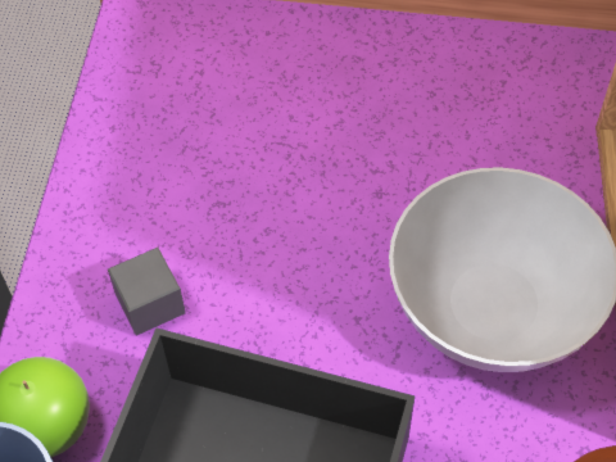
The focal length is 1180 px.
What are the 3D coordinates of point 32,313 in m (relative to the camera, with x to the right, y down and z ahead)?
(-0.218, 0.065, 0.939)

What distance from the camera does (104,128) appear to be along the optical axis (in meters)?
1.036

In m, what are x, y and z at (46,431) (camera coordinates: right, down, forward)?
(-0.182, 0.140, 0.827)

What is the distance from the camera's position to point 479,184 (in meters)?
0.936

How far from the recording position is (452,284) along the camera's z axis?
0.943 meters

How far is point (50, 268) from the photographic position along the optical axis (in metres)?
0.961

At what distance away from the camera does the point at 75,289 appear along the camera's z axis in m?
0.950

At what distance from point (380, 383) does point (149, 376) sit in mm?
179

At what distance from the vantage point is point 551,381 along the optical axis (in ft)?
2.955

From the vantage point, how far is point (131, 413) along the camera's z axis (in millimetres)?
819

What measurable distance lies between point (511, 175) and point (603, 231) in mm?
85

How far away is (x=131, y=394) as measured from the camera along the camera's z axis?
2.682 ft

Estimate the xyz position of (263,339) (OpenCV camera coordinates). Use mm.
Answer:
(-35, 85, 924)

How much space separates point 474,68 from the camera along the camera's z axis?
1.067m
